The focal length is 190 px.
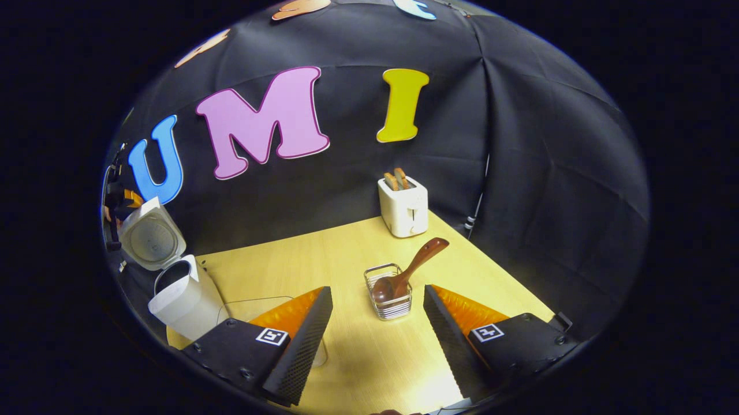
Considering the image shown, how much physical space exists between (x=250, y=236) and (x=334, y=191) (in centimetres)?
37.9

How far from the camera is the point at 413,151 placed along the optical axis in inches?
25.32

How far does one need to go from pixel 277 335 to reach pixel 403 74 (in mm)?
660

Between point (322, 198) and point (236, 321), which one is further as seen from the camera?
point (322, 198)

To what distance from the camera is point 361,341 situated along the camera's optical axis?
0.942 ft

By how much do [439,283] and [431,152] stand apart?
20.48 inches

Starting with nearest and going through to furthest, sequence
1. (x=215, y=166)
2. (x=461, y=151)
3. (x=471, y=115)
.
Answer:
1. (x=215, y=166)
2. (x=471, y=115)
3. (x=461, y=151)

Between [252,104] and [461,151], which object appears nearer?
[252,104]

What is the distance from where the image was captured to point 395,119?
0.526 metres

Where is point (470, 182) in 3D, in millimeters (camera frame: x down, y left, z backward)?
(-144, -417, -690)

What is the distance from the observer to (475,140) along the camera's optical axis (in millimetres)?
584

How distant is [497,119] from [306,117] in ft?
2.100

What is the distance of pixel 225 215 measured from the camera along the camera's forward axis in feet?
1.620

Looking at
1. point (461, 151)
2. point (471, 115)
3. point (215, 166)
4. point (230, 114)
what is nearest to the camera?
point (230, 114)

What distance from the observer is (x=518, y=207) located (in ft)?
1.752

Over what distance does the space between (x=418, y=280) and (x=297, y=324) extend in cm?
39.3

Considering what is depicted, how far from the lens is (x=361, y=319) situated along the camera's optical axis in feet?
1.121

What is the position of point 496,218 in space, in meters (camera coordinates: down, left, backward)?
(0.027, -0.508, -0.629)

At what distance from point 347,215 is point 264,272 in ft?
1.280

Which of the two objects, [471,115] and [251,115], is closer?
[251,115]

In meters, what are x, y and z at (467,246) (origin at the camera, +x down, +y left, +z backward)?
(0.115, -0.291, -0.502)

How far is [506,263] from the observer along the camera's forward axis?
2.031ft

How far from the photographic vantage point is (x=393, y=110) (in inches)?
19.58
